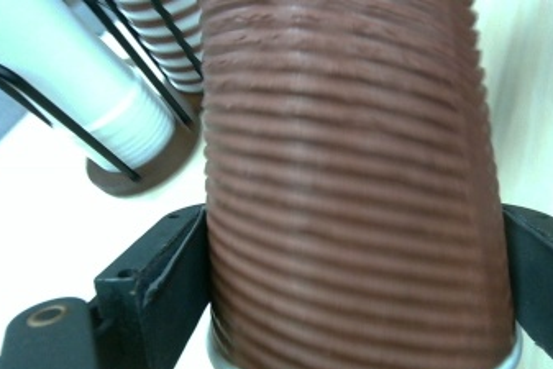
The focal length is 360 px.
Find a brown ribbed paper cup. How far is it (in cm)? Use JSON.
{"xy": [363, 304], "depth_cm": 6.6}
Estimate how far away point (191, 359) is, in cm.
20.6
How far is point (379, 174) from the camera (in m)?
0.066
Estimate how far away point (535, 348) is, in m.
0.168
